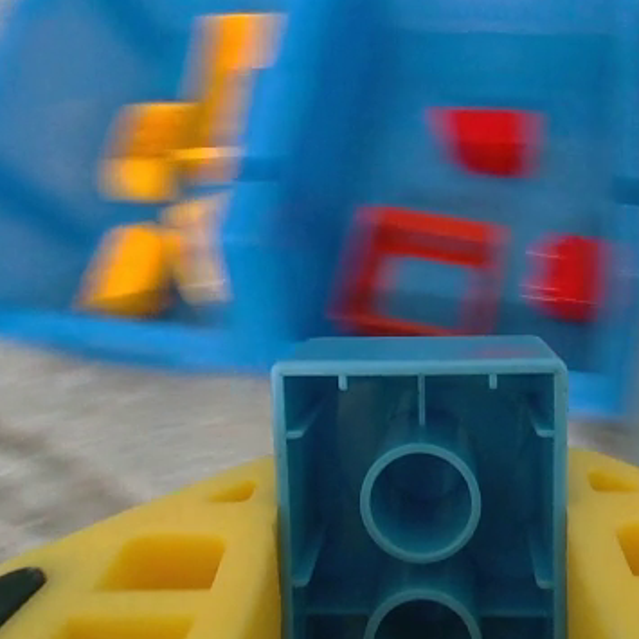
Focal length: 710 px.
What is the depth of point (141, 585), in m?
0.071
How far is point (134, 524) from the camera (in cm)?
7.2
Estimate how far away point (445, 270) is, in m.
0.355
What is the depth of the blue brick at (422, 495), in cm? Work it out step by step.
Real span ≈ 3.0 cm
Endpoints: (279, 495), (566, 495)
Apparent span = 566 − 279 = 287 px
Depth = focal length × real span ÷ apparent span = 710 × 3.0 ÷ 287 = 7.4 cm
